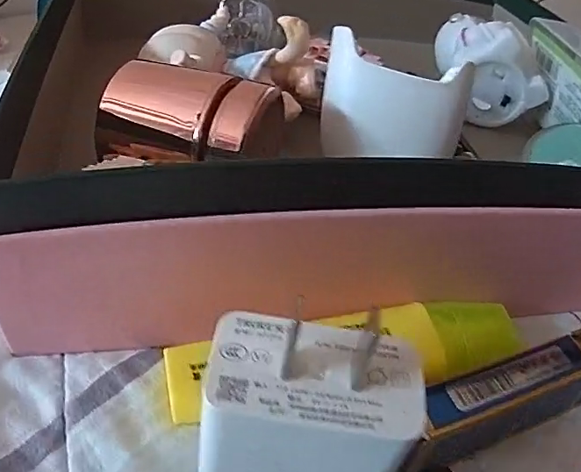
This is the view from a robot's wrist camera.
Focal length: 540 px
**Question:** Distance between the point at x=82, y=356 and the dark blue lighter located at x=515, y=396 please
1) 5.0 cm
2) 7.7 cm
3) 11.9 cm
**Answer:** 3) 11.9 cm

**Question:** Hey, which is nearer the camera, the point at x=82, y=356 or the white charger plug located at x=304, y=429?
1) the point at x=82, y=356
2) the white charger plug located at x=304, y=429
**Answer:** 2) the white charger plug located at x=304, y=429

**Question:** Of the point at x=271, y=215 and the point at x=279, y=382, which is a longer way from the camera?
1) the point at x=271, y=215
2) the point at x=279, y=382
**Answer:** 1) the point at x=271, y=215

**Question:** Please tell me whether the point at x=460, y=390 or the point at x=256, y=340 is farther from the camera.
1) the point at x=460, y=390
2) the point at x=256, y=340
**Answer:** 1) the point at x=460, y=390

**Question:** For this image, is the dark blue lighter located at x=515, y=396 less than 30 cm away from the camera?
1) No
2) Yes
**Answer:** 2) Yes

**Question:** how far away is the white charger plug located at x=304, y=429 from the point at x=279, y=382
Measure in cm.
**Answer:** 0.9 cm.

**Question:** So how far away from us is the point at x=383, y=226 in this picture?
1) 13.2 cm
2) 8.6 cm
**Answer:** 1) 13.2 cm

